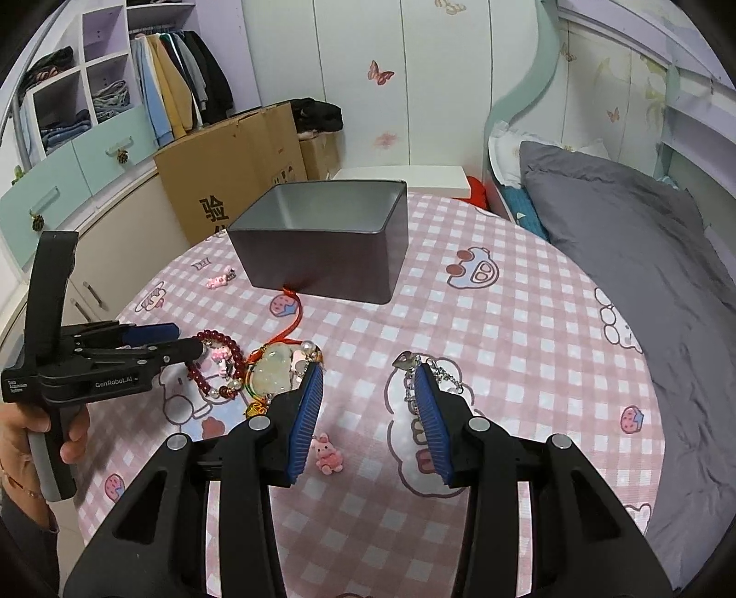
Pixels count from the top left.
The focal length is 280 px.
Query: Work out how far the spot at pixel column 457, row 184 is from the camera's viewpoint. I need it in centimeters. Return JSON.
Result: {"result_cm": 110.1}
Query: Measure how much further back the spot at pixel column 447, row 220 is relative to the grey tin located at column 322, row 239. I need it in centimeters. Return JSON.
Result: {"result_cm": 11.0}
Query: What's the camera's distance to the spot at pixel column 530, row 134, in centimeters? Return JSON.
Result: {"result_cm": 103.0}
Query: Give me the range from the camera to the spot at pixel column 545, row 405. I need it in centimeters. Return JSON.
Result: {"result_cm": 15.0}
Query: From this vantage point, how far off is the spot at pixel column 335, row 208, in centimeters? Return JSON.
Result: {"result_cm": 22.6}
Query: Is the spot at pixel column 322, row 534 more than 7cm from where the picture was taken? Return JSON.
Result: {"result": true}
Query: What's the z-distance of the spot at pixel column 488, row 91 from the camera, in centimeters? Return JSON.
Result: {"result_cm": 96.2}
